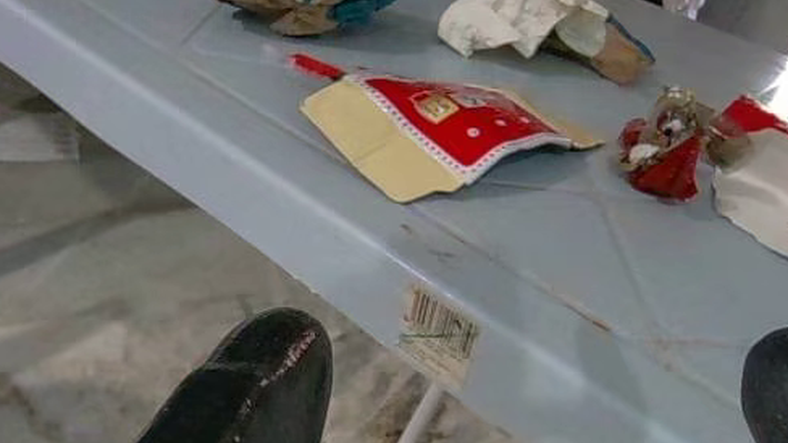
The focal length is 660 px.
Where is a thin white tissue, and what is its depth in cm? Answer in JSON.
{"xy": [515, 2], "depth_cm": 45.6}
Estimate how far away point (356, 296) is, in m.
0.259
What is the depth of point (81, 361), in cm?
106.0
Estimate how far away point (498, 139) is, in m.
0.304
